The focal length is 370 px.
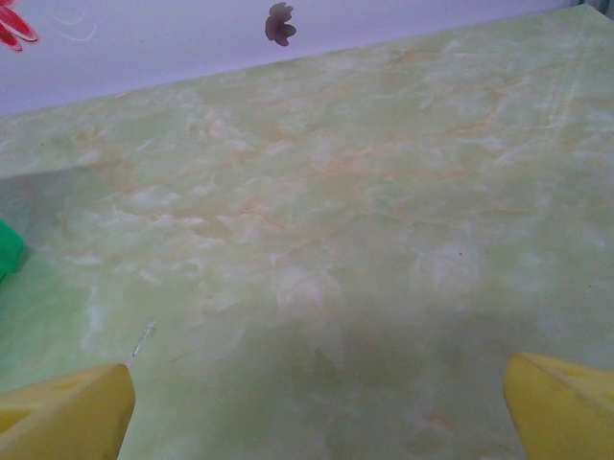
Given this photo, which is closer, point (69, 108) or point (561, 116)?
point (561, 116)

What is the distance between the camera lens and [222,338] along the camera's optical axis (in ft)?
0.599

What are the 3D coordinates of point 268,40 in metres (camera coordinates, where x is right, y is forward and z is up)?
(-0.045, 0.402, 0.206)

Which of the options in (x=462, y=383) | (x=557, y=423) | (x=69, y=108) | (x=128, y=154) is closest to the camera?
(x=557, y=423)

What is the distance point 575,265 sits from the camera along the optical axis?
176 millimetres

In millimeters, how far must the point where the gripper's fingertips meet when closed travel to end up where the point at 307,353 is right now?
80

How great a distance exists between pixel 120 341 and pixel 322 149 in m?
0.177

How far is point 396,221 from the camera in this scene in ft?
0.699

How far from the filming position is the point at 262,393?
0.162m

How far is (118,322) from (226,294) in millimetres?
61

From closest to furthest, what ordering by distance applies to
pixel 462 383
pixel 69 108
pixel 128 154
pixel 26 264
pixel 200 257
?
pixel 462 383
pixel 200 257
pixel 26 264
pixel 128 154
pixel 69 108

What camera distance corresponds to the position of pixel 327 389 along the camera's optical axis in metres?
0.158

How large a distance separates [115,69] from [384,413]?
449 mm

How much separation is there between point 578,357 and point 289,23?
385 millimetres

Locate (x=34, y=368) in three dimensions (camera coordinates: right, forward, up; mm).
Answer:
(-142, 190, -71)

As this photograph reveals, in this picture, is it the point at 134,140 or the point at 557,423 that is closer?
the point at 557,423

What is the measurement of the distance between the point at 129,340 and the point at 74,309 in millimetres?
48

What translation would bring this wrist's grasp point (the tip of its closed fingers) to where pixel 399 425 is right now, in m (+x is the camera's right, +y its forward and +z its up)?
(0.033, 0.051, -0.039)

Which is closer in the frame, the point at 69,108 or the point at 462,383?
the point at 462,383

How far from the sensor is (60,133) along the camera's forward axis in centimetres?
36.1

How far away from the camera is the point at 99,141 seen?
1.106ft

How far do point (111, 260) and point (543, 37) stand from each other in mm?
388

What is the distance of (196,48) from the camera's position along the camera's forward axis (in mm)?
406

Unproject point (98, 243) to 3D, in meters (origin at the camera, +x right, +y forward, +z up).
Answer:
(-0.140, 0.245, -0.009)

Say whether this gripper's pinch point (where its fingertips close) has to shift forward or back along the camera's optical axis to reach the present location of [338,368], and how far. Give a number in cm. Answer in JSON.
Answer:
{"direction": "forward", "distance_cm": 7.0}

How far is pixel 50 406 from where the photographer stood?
0.070 m

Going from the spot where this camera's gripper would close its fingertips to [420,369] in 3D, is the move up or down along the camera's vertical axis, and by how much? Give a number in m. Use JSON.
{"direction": "down", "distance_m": 0.022}
